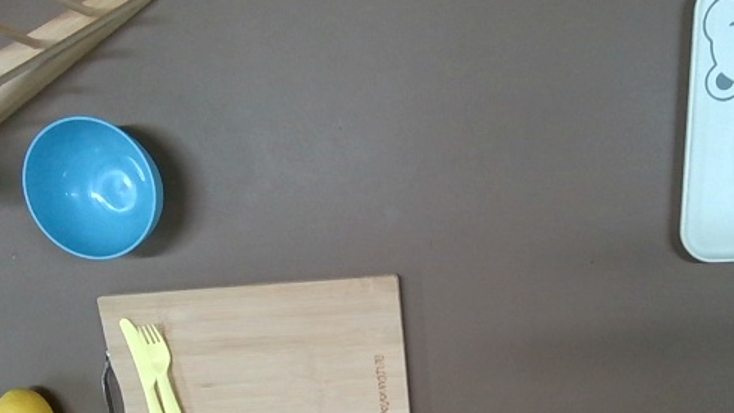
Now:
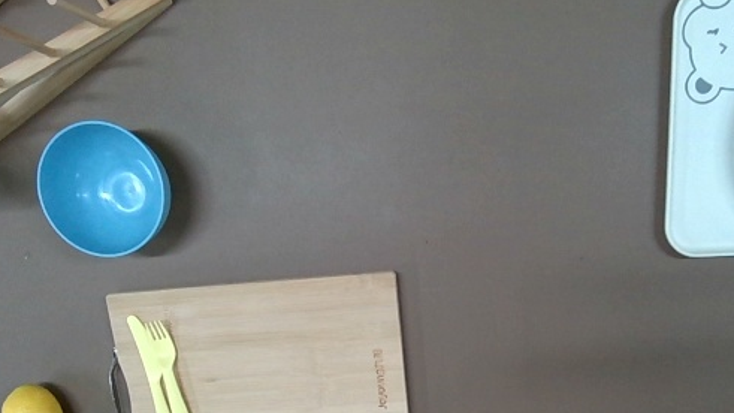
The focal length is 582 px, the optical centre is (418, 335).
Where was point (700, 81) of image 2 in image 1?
[721, 77]
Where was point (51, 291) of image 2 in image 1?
[41, 292]
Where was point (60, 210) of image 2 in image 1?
[47, 210]
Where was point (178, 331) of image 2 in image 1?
[173, 335]
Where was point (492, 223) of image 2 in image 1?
[499, 225]
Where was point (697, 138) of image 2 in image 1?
[716, 137]
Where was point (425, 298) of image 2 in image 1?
[428, 302]
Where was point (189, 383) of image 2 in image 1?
[184, 389]
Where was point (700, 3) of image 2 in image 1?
out of view
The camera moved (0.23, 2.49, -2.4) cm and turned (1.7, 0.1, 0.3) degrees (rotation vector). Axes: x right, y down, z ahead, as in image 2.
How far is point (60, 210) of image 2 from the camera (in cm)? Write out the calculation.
Same point in image 1: (47, 210)
Lens distortion: small
With the camera's turn undone = (47, 210) rotated by (-1.7, -0.1, -0.3) degrees = (47, 230)
Disparity in y = 230 − 210 = 20 px
Pixels from centre = 230 − 335 = -105 px
Depth = (focal length × move down − pixels from centre × move ahead) ÷ disparity = (582 × 2.49 − (-105) × (-2.4)) ÷ 20 = (1449.18 − 252) ÷ 20 = 1197.18 ÷ 20 = 59.9 cm
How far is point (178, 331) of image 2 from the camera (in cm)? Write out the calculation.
Same point in image 1: (173, 335)
Lens distortion: small
With the camera's turn undone = (173, 335) rotated by (-1.7, -0.1, -0.3) degrees = (172, 354)
Disparity in y = 354 − 331 = 23 px
Pixels from centre = 354 − 335 = 19 px
Depth = (focal length × move down − pixels from centre × move ahead) ÷ disparity = (582 × 2.49 − 19 × (-2.4)) ÷ 23 = (1449.18 − (-45.6)) ÷ 23 = 1494.78 ÷ 23 = 65.0 cm
